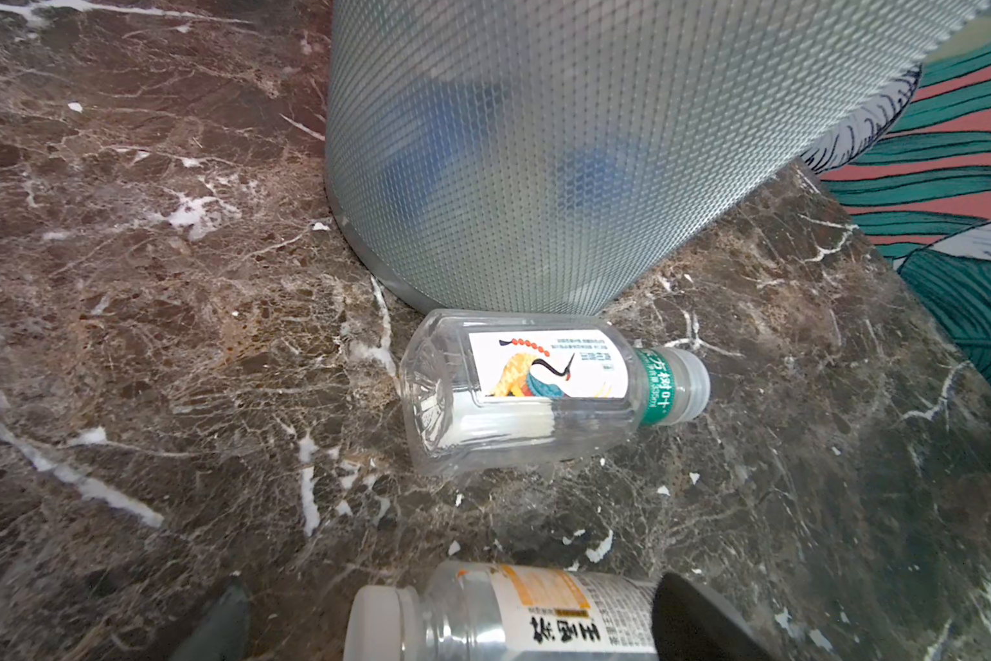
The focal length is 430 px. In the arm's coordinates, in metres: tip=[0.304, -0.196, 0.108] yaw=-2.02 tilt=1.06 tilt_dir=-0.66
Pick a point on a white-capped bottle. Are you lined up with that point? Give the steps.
White-capped bottle: pixel (525, 389)
Going straight down, the gripper lands at: (385, 612)
Gap right in the image ≈ 0.047 m
Gap up in the image ≈ 0.071 m
Image right, in the arm's axes = (cos(yaw), sin(yaw)) = (cos(-2.02), sin(-2.02)) = (-0.434, -0.901)
Image up, in the arm's axes = (-sin(yaw), cos(yaw)) = (0.901, -0.434)
Move = gap right · image right + gap up · image up = 0.047 · (-0.434, -0.901) + 0.071 · (0.901, -0.434) = (0.044, -0.073) m
New position = tip + move = (0.304, -0.196) + (0.044, -0.073) = (0.348, -0.269) m
Distance to move = √(0.044² + (-0.073)²) = 0.085 m
Lined up (within 0.02 m)? 0.085 ≥ 0.02, so no
